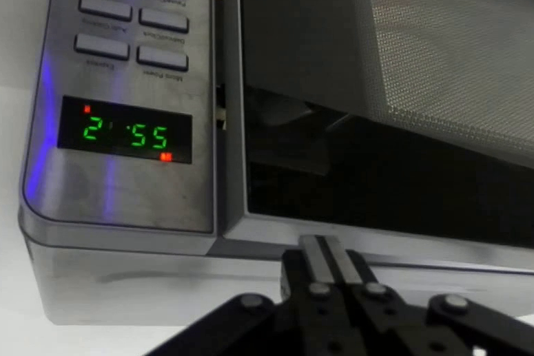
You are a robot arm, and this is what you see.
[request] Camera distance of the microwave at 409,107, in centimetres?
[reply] 23.3 cm
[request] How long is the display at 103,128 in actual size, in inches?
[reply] 2.2 in
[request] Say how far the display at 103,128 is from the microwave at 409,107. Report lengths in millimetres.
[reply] 147 mm
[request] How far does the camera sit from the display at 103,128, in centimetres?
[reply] 19.6 cm
